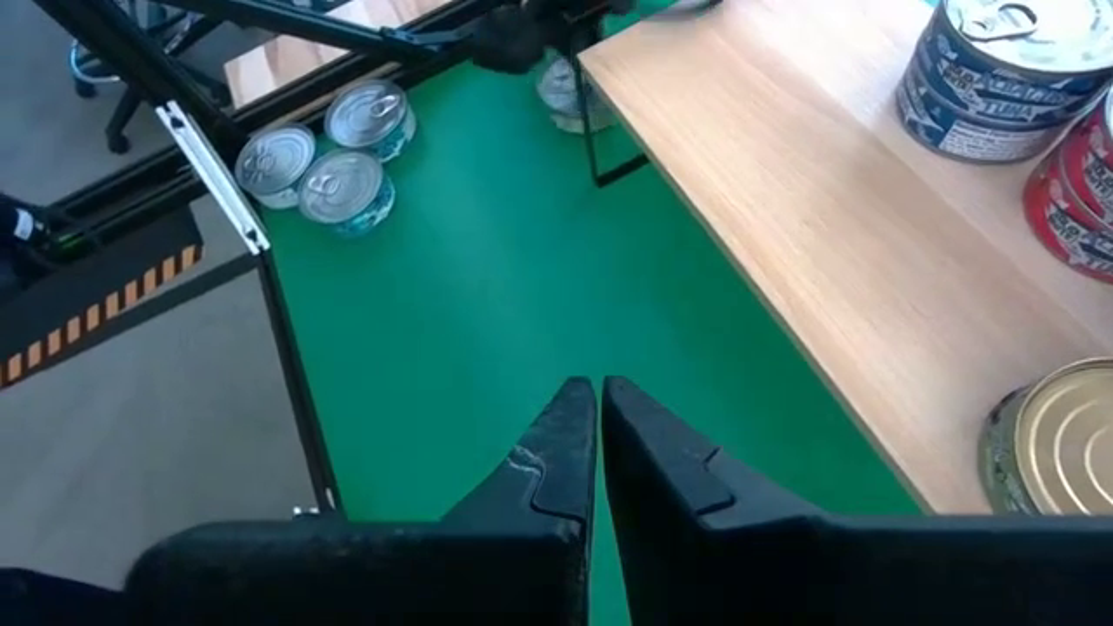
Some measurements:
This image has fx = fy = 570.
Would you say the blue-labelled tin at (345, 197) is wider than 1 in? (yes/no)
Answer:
yes
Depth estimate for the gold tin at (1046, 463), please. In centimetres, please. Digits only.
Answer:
21.6
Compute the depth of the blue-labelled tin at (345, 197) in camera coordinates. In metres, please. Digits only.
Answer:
0.521
